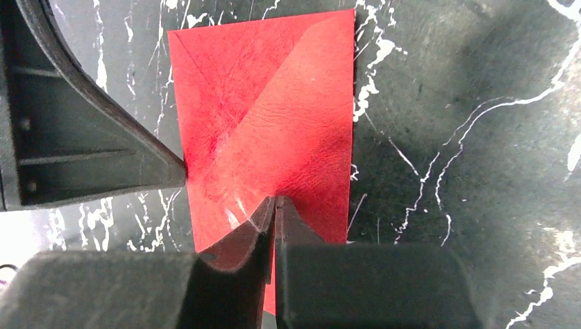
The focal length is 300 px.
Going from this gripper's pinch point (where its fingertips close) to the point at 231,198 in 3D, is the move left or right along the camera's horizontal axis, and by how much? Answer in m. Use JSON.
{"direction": "left", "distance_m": 0.026}

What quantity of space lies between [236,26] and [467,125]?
10.7 centimetres

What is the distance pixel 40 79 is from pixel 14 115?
0.018m

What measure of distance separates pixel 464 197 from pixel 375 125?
42 millimetres

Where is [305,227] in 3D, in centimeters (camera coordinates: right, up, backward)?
(0.5, -2.0, -9.9)

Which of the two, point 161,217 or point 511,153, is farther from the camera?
point 161,217

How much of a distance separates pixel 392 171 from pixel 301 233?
0.050 m

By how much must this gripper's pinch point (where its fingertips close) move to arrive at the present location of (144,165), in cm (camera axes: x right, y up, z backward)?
(-7.5, 1.9, -1.7)

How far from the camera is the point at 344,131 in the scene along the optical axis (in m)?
0.125

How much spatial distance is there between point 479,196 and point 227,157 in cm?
11.9

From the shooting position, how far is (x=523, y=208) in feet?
0.324

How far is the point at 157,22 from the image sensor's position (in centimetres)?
16.8

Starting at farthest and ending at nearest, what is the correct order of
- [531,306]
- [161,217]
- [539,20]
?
1. [161,217]
2. [531,306]
3. [539,20]

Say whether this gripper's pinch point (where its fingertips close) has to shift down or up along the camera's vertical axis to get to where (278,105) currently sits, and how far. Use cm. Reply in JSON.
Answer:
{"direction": "up", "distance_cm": 4.6}

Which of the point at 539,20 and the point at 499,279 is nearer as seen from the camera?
the point at 539,20

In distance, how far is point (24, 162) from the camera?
128mm

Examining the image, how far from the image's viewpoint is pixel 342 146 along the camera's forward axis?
12.7 centimetres

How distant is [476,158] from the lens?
0.335ft

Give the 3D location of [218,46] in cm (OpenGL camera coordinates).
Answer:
(-3.6, 6.0, -14.7)

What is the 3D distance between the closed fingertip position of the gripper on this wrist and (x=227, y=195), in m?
0.037

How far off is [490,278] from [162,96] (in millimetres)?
192

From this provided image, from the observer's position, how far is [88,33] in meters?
0.209

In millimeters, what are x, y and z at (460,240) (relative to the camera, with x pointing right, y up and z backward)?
(65, -28, -112)

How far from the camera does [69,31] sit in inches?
8.73

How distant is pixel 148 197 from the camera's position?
22.7cm

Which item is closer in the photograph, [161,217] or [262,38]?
[262,38]

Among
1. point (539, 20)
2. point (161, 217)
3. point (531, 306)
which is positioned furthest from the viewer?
point (161, 217)
